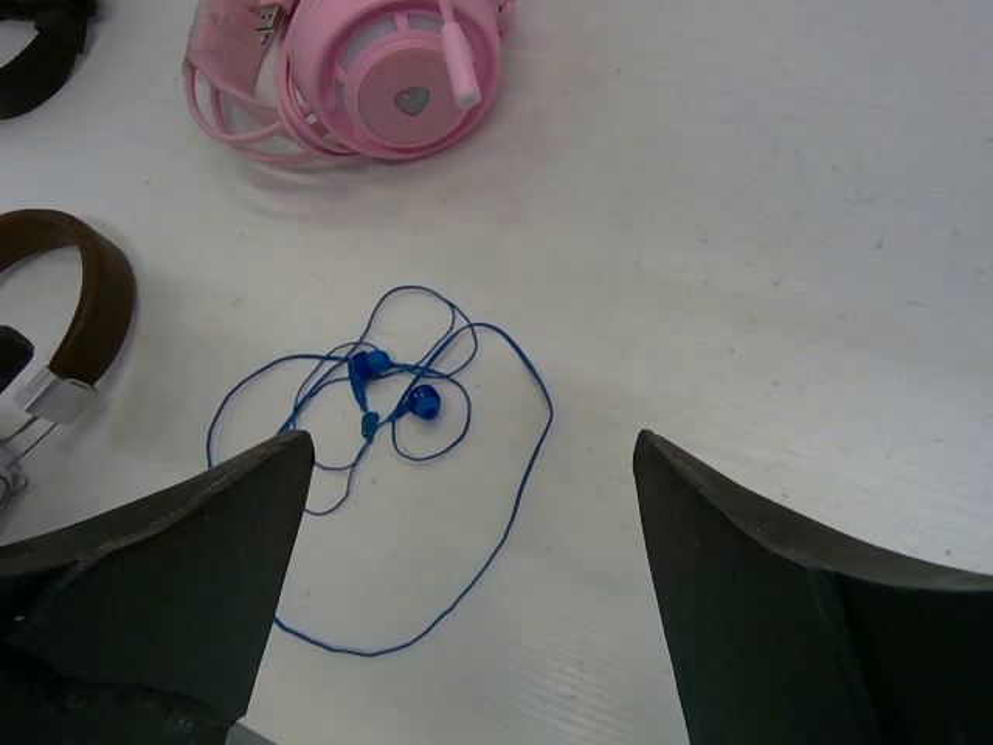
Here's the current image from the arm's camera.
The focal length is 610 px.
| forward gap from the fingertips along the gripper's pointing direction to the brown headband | 16 centimetres |
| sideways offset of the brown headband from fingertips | left: 24 centimetres |
